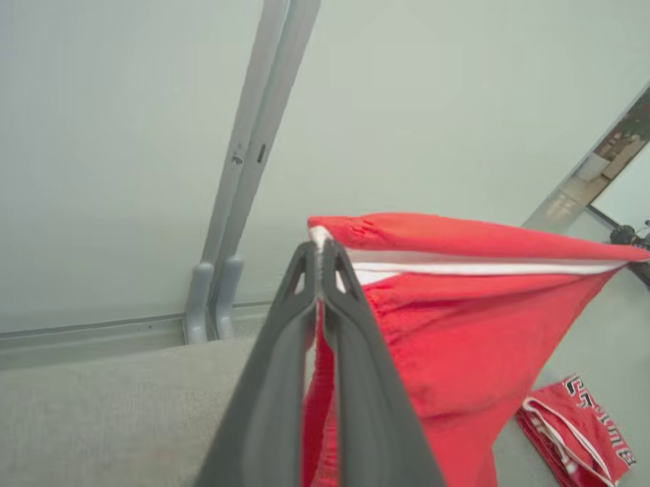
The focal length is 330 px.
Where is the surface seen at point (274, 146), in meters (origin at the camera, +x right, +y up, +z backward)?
(-0.084, 0.164, -0.544)

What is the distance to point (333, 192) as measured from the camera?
2.214ft

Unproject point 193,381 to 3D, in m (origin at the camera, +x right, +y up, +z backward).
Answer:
(-0.141, -0.149, -0.348)

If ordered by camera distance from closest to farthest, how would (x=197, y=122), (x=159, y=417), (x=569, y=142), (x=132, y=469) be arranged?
(x=132, y=469) → (x=159, y=417) → (x=197, y=122) → (x=569, y=142)

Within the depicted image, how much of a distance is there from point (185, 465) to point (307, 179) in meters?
0.473

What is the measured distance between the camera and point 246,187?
575 mm

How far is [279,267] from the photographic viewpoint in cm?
76.3

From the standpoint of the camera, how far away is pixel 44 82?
0.342 m

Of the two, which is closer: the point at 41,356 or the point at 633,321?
the point at 41,356

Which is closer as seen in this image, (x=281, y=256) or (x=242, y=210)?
(x=242, y=210)

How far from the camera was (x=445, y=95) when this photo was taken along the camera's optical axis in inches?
24.21

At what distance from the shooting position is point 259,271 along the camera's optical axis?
75.2 cm

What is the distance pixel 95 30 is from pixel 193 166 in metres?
0.206

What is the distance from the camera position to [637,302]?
6.941 feet

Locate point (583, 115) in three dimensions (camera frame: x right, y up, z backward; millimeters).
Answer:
(657, 327, -836)

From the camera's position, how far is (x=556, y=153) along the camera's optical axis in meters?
0.908

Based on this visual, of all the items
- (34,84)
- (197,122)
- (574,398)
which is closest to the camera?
(34,84)

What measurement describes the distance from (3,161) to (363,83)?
51.7cm

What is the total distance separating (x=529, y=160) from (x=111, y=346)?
107.7 cm

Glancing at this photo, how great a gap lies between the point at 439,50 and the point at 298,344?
24.36 inches

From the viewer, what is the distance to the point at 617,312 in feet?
6.134

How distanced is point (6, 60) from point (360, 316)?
0.473 meters

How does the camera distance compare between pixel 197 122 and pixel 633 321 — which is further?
pixel 633 321
